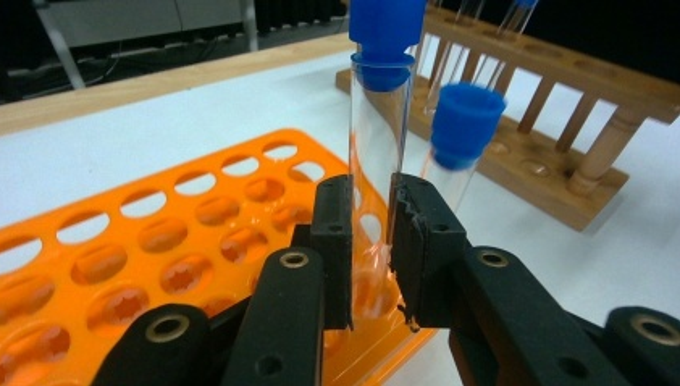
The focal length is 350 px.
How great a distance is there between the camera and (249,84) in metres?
0.337

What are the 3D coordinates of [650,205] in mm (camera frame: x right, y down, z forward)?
(214, 9, 241)

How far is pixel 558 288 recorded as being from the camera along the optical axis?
0.185 m

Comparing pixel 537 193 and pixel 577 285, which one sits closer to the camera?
pixel 577 285

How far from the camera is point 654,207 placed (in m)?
0.240

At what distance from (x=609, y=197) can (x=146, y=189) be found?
10.48 inches

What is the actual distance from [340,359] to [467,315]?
0.049 meters

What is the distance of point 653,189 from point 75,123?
439 mm

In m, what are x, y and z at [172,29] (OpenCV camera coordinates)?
(-0.721, -0.700, 1.496)

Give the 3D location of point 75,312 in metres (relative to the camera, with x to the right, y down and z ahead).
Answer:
(-0.083, 0.037, 0.109)

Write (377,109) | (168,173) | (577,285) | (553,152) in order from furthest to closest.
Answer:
(553,152), (577,285), (168,173), (377,109)

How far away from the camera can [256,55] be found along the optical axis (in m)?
0.441

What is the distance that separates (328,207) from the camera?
0.084 m

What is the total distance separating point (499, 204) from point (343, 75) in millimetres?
187

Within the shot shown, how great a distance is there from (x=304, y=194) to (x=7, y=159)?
0.224 metres

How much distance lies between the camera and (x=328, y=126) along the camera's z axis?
0.290 m

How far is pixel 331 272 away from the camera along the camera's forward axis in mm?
77

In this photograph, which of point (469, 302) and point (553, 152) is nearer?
point (469, 302)

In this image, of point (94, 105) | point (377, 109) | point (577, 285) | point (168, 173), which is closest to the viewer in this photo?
point (377, 109)

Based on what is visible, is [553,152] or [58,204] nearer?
[58,204]

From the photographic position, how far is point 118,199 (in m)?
0.146

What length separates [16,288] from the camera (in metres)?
0.115

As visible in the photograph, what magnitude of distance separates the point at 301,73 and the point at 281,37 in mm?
2013
